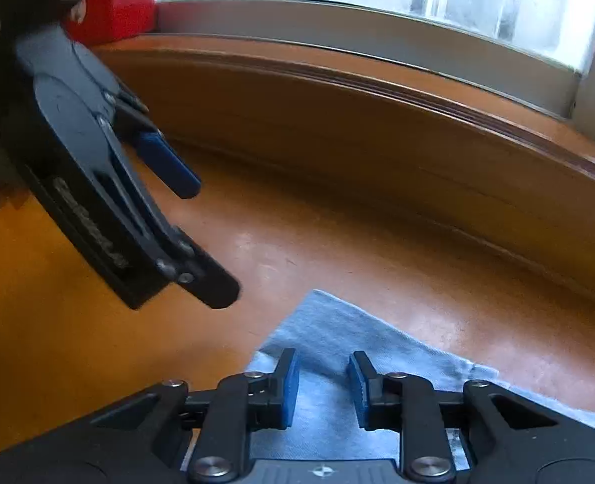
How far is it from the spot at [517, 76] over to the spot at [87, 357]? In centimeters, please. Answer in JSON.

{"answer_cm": 35.9}

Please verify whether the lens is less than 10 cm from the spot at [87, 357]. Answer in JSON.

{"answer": false}

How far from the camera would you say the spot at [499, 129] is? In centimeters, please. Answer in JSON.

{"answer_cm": 18.5}

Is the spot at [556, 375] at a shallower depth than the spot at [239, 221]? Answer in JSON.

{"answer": true}

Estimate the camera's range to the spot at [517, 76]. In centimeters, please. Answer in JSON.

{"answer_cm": 24.5}

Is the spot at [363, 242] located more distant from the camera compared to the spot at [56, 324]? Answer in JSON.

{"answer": true}

